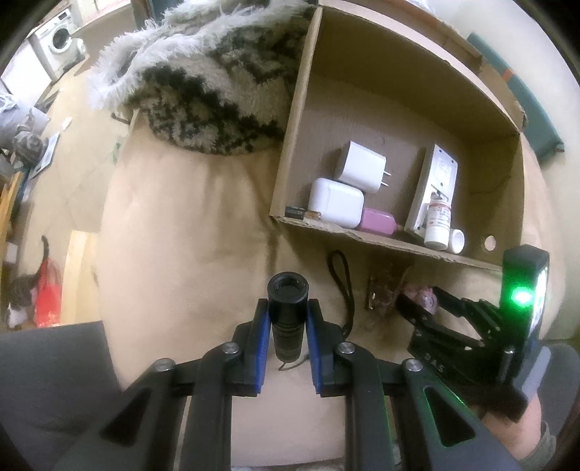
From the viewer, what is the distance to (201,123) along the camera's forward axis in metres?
0.194

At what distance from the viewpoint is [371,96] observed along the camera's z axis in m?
0.207

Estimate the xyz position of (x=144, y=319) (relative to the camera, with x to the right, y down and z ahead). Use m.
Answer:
(-0.130, 0.067, 0.166)

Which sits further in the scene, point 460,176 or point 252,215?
point 460,176

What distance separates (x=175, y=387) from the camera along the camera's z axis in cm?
5.8

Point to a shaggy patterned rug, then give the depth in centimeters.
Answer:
(214, 87), 15.9 centimeters

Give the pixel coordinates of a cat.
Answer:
(25, 286)

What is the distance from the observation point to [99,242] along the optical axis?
17.6 centimetres

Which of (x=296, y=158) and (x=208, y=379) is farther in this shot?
(x=296, y=158)

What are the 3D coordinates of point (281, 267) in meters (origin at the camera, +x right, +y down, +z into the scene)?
(-0.005, 0.019, 0.196)

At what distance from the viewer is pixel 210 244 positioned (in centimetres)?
19.1

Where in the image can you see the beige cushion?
(189, 232)

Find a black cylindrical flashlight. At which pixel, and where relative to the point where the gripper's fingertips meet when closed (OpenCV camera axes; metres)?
[288,304], offset (0.001, -0.008, -0.031)

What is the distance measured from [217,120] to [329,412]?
1.016ft

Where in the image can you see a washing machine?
[60, 36]

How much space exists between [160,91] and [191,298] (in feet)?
0.694

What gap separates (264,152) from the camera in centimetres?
21.9

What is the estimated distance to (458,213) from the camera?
0.236 metres

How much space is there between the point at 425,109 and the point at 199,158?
0.277m

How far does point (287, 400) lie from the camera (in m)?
0.168

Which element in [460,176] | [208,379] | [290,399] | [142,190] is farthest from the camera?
[460,176]

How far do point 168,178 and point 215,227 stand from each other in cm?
7.8
